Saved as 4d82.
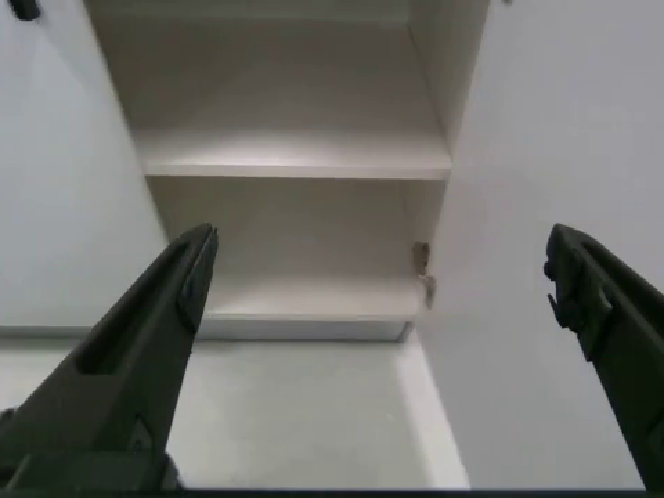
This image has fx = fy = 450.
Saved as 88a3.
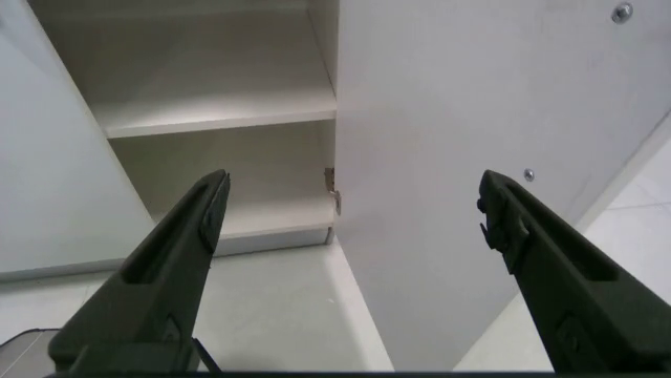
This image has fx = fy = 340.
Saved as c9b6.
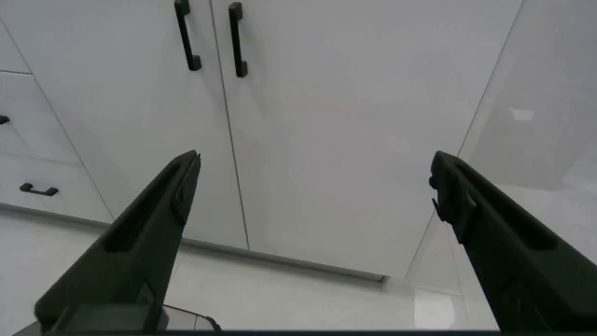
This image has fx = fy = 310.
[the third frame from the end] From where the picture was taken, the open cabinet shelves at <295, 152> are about 0.549 m away.
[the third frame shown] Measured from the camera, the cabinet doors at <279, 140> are 0.531 m away.
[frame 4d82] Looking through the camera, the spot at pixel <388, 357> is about 0.801 m away.
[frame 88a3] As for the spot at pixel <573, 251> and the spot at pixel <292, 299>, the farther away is the spot at pixel <292, 299>.
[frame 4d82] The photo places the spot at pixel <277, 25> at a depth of 0.791 m.
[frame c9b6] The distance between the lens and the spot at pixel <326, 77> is 0.437 m.
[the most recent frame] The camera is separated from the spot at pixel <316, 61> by 0.425 m.
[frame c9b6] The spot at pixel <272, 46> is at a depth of 0.427 m.
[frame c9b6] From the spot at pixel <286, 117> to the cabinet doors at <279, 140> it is 0.051 m.
